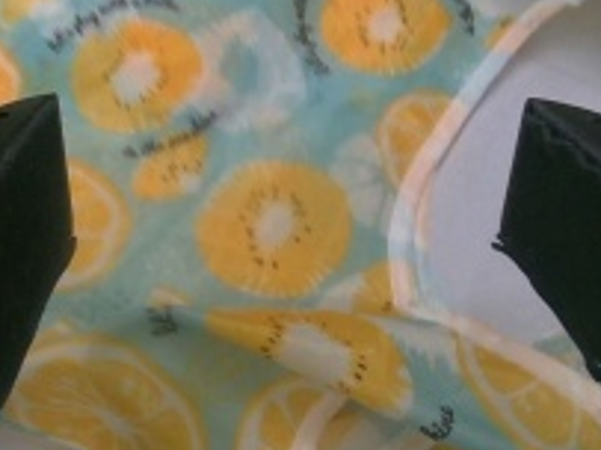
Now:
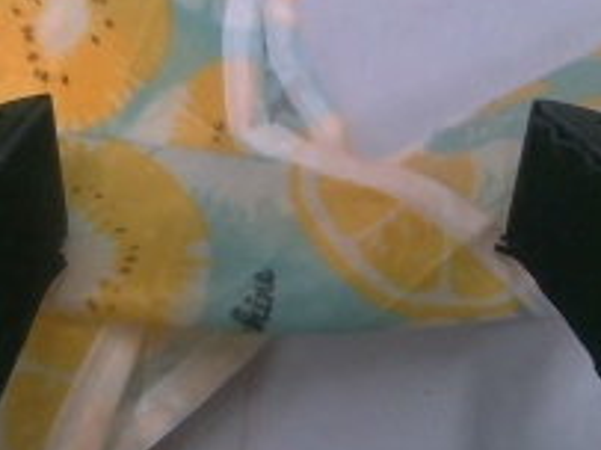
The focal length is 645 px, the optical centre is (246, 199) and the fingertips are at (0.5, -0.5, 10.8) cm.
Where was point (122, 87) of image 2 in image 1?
[317, 272]
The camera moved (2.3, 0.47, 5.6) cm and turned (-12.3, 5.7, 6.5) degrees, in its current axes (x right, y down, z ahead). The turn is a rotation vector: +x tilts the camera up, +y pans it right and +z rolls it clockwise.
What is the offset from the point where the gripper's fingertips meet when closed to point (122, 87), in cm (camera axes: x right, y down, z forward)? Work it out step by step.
In image 1: (317, 272)
Lens distortion: small
Without the rotation = (317, 272) rotated by (12.3, -5.7, -6.5) degrees = (252, 128)
Parallax in x = 252 - 122 = 130 px
Pixels from centre = 252 - 246 = 6 px
Depth = (focal length * move right - pixels from centre * move ahead) / parallax = (645 * 2.3 - 6 * 5.6) / 130 = (1483.5 - 33.6) / 130 = 1449.9 / 130 = 11.2 cm
Right of the camera = (x - centre x) * depth / focal length = (122 - 246) * 11.2 / 645 = -2.2 cm
Down from the camera = (y - centre y) * depth / focal length = (87 - 199) * 11.2 / 645 = -1.9 cm
From the fingertips = (right, down, depth) - fingertips = (-2.2, -1.9, 11.2) - (0.5, -0.5, 10.8) = (-2.7, -1.4, 0.4) cm
Would closing now pinch that exact spot? maybe
